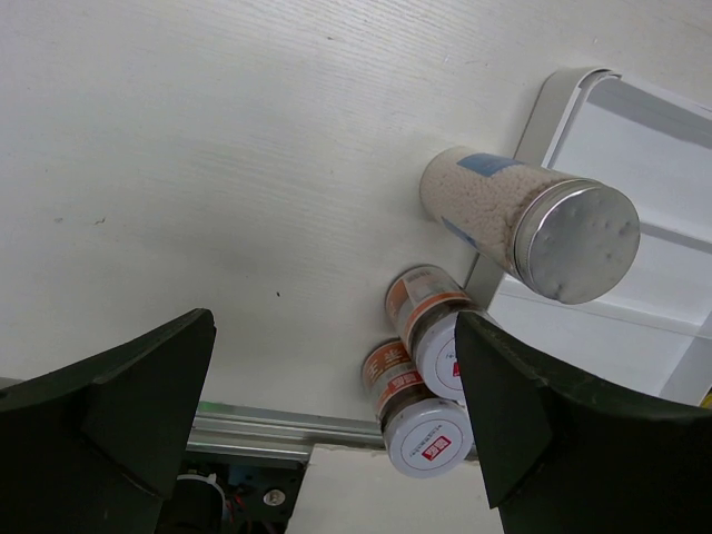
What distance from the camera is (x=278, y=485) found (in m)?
0.41

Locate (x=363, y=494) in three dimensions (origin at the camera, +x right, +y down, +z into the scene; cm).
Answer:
(1.6, 22.1, 43.0)

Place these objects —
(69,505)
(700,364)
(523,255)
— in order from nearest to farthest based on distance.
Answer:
(69,505) → (523,255) → (700,364)

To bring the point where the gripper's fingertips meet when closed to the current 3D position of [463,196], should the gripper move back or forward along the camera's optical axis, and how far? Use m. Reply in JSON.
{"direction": "forward", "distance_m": 0.109}

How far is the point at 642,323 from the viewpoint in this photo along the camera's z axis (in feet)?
1.34

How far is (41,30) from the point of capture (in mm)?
254

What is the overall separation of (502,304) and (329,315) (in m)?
0.15

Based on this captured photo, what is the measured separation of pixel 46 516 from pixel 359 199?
27.5cm

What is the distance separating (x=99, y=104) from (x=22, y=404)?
0.26 meters

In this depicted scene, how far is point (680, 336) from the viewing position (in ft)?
1.40

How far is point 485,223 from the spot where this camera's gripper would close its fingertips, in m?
0.12

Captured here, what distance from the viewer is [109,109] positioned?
27.5cm

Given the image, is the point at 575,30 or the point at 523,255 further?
the point at 575,30

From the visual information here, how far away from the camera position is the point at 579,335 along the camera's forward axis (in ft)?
1.32

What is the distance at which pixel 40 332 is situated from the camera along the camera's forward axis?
1.053 feet

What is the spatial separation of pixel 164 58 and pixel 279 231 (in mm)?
133

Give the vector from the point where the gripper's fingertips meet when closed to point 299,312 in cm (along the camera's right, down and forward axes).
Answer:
(-3.3, 1.6, 20.1)

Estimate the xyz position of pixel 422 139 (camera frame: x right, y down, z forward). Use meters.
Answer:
(0.054, -0.095, 0.316)

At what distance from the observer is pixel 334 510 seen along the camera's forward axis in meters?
0.43

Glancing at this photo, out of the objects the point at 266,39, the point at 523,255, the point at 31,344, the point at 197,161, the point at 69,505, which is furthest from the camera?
the point at 31,344

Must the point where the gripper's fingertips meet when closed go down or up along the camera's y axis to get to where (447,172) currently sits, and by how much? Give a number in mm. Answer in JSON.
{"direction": "up", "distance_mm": 82}

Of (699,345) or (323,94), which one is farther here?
(699,345)

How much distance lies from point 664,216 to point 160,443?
0.42 meters

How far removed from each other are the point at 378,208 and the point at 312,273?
7.1 centimetres

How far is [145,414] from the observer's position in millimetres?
102

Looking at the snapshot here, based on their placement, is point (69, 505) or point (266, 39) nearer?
point (69, 505)

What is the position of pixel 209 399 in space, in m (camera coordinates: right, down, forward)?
(-0.116, 0.109, 0.367)
